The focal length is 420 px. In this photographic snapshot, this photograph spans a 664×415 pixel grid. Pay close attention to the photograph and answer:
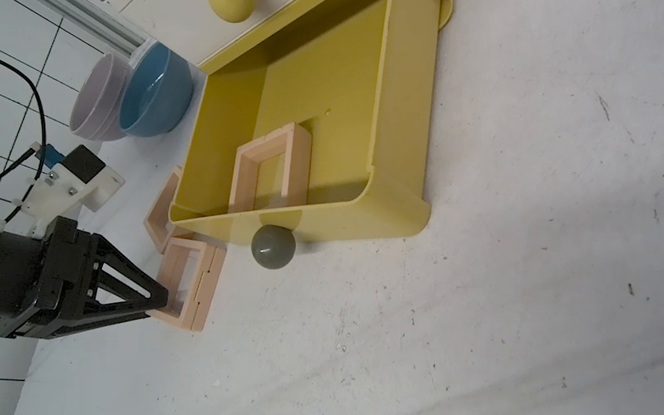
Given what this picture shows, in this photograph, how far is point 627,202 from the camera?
177 mm

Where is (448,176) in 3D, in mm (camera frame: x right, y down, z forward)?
(71, -17, 249)

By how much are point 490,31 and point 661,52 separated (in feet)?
0.334

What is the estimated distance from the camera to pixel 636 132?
0.184 metres

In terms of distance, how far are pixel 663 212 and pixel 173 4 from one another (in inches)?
12.21

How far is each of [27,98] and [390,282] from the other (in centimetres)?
68.0

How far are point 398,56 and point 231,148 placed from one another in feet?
0.640

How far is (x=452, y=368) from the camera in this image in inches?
8.19

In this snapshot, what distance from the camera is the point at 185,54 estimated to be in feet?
1.148

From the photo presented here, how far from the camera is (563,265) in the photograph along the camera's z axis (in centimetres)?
18.7

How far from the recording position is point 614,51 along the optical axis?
0.204m

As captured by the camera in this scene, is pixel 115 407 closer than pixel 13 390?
Yes

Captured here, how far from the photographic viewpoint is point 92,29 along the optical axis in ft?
2.518

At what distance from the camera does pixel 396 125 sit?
232mm

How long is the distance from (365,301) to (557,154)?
0.136 meters

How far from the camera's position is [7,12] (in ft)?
2.275

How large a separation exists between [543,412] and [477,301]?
57 mm

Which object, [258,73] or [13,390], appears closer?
[258,73]

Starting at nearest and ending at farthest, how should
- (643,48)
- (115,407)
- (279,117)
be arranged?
(643,48), (279,117), (115,407)

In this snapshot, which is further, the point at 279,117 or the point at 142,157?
the point at 142,157

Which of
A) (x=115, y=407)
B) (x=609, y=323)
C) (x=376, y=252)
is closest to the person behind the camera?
(x=609, y=323)

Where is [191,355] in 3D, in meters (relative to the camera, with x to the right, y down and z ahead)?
(-0.115, 0.117, 0.368)

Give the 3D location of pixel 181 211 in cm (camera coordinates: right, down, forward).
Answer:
(-11.4, 0.4, 34.6)
